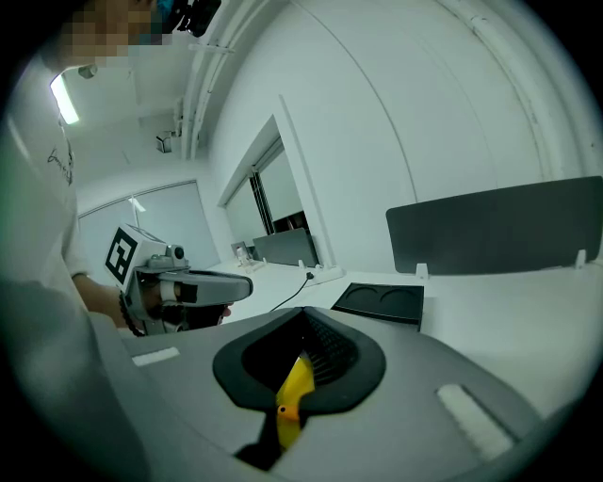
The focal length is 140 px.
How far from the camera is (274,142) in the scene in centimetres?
108.7

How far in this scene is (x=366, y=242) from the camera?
0.628 meters

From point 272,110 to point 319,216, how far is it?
2.525 feet

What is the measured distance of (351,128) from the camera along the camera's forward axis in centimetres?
50.3

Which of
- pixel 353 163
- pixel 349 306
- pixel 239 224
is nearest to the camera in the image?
pixel 349 306

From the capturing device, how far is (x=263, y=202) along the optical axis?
1495 millimetres

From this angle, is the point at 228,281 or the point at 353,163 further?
the point at 353,163

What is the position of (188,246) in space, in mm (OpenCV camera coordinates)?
(-1973, 157, 2077)

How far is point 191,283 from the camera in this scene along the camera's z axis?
117 millimetres

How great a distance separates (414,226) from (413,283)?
190 mm

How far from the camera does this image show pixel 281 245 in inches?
39.50

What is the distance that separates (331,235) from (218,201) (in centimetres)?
226.4

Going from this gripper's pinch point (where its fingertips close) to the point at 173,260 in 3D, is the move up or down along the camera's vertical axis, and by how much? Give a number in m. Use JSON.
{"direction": "up", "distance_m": 0.022}

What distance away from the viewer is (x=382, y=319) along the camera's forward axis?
253mm

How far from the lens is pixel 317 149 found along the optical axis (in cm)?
65.5

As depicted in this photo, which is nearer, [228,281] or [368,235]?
[228,281]

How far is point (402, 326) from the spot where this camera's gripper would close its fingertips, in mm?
257

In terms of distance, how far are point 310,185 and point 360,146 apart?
32.6 cm

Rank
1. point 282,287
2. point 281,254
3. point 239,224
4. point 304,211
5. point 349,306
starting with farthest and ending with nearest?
point 239,224 → point 281,254 → point 304,211 → point 282,287 → point 349,306

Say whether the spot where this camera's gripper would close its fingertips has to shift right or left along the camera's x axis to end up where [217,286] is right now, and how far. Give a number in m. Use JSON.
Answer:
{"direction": "left", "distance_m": 0.081}

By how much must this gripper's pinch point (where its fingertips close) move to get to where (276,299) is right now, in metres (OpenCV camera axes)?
(-0.111, 0.227, 0.492)

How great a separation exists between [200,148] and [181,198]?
111.7 cm

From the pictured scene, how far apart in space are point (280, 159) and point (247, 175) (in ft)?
2.040

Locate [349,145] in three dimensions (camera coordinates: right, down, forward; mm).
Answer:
(201, -400, 542)

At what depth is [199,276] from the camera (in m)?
0.131

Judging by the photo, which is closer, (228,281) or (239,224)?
(228,281)

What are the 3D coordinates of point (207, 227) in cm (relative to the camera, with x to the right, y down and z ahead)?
(-172.2, -17.7, 229.3)
